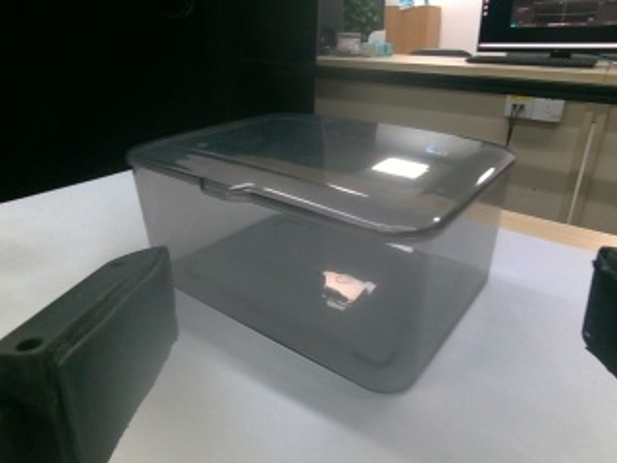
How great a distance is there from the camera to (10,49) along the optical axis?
114.3 centimetres

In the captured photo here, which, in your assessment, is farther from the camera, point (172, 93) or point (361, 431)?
point (172, 93)

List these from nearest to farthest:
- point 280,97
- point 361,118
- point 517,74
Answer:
1. point 517,74
2. point 280,97
3. point 361,118

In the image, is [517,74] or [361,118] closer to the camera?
[517,74]

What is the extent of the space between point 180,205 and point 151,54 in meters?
1.39

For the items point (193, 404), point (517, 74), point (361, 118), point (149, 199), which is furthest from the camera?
point (361, 118)

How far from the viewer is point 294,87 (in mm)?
1409

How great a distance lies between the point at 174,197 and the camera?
0.935 ft

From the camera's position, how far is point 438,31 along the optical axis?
3.72 meters

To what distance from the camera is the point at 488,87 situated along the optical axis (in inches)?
40.89

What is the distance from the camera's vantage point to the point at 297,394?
22.8cm

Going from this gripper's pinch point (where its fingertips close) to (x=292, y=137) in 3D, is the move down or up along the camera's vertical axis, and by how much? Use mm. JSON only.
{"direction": "up", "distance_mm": 78}

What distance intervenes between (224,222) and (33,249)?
0.23 metres

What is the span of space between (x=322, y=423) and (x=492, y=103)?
54.87 inches

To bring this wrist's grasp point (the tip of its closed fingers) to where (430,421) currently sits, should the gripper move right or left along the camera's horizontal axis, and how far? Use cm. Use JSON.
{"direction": "right", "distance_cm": 4.5}

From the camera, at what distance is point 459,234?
0.723 feet

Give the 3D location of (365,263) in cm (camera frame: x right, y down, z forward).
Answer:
(2.8, 1.5, 20.1)

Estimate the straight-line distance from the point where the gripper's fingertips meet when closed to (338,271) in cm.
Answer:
10.4

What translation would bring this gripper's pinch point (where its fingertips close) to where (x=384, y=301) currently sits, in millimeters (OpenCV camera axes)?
(20, 26, 92)

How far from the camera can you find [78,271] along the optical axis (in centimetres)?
35.6

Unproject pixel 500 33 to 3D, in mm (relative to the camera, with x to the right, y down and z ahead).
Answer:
(759, -781, 1589)

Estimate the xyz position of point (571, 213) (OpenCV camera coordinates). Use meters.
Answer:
(0.887, -0.062, 1.338)

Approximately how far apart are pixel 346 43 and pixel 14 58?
137.5 centimetres

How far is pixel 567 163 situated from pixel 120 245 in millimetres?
1368

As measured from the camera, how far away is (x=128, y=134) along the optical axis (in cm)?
147.2

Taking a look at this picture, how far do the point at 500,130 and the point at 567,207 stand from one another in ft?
1.13
